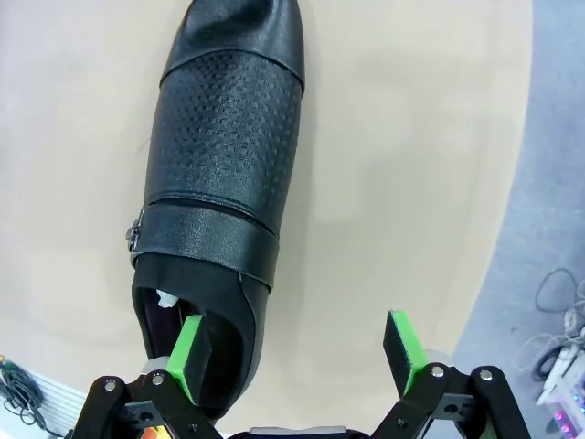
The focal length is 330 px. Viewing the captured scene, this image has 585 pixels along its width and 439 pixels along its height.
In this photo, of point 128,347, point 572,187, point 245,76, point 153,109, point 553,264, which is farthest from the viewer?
point 553,264

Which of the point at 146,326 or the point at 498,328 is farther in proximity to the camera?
the point at 498,328

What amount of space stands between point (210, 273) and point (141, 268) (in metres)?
0.034

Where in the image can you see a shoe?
(228, 137)

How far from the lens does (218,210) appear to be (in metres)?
0.139

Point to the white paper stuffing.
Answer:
[164, 297]

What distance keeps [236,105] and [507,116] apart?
0.177 metres

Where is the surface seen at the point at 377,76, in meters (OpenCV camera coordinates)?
(0.051, -0.092, 0.183)

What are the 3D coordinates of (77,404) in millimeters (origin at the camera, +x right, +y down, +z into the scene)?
(-495, 409, 567)

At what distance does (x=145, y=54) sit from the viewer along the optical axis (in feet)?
0.606

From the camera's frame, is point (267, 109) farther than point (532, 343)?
No

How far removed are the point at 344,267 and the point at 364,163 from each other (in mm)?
75

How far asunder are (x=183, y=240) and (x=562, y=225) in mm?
1580

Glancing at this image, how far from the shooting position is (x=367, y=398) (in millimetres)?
285

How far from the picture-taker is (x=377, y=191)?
210mm

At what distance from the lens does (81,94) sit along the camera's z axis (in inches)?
7.71

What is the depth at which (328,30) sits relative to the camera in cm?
17.4

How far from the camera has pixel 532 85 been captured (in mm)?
933

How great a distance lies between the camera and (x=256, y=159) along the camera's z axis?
0.482 feet
